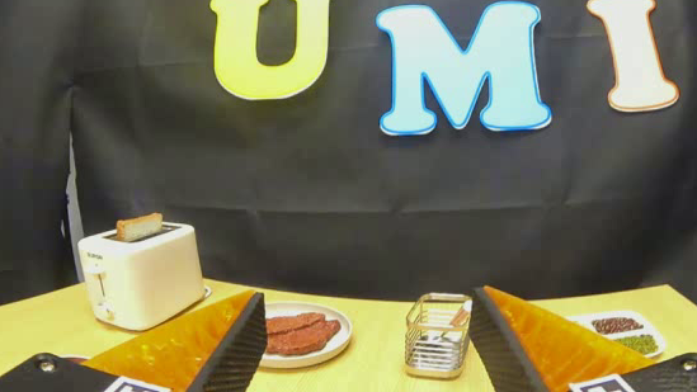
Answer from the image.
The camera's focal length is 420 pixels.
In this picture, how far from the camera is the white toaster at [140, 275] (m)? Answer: approximately 0.566 metres
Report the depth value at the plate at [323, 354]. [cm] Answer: approximately 49.8 centimetres
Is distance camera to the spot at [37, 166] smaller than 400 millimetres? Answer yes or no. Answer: no
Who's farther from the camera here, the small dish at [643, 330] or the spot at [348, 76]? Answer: the spot at [348, 76]
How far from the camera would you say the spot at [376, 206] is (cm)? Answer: approximately 81.3 centimetres
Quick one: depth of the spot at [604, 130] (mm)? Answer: approximately 685 millimetres
